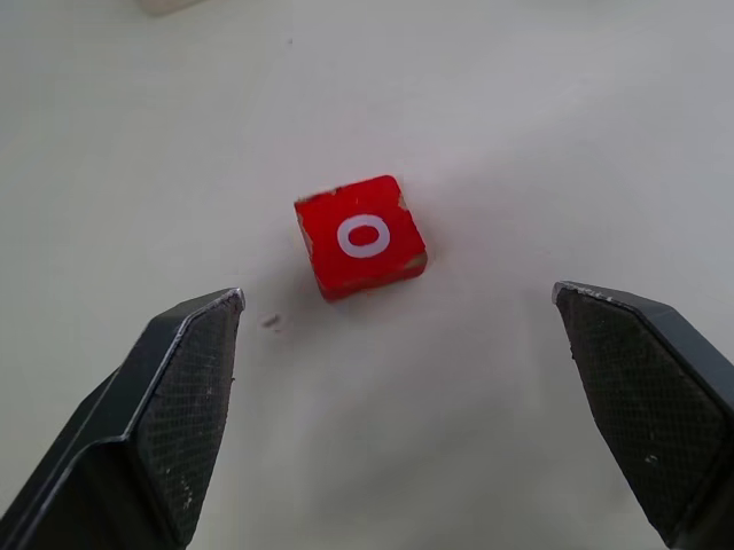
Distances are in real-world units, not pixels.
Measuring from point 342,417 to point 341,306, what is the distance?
31 mm

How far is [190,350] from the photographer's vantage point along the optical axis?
0.237 ft

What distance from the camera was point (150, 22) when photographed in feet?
0.61

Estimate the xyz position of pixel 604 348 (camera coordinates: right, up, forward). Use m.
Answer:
(0.044, -0.014, 0.082)

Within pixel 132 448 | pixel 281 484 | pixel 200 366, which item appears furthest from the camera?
pixel 281 484

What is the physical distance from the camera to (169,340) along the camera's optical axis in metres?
0.07

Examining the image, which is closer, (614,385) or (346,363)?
(614,385)

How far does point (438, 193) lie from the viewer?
0.466 feet

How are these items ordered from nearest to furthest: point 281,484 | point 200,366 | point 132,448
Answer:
1. point 132,448
2. point 200,366
3. point 281,484

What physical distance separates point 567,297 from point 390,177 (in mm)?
61

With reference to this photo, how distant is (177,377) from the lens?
0.07 meters

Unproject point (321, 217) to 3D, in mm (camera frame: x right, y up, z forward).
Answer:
(-11, 16, 127)

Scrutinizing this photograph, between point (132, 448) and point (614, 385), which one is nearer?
point (132, 448)

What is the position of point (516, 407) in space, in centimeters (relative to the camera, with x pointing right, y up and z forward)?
(3.5, -3.0, 10.0)

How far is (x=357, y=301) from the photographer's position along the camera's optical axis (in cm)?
12.8

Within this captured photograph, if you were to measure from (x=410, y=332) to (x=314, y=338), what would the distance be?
2.6 cm

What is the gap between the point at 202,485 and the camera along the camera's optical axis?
0.07 metres

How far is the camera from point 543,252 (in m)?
0.13

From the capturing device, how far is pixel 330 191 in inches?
5.16

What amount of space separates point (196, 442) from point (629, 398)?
72 millimetres

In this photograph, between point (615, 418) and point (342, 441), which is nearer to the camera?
point (615, 418)

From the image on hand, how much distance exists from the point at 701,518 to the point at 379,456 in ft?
0.20

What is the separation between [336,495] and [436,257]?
0.227ft
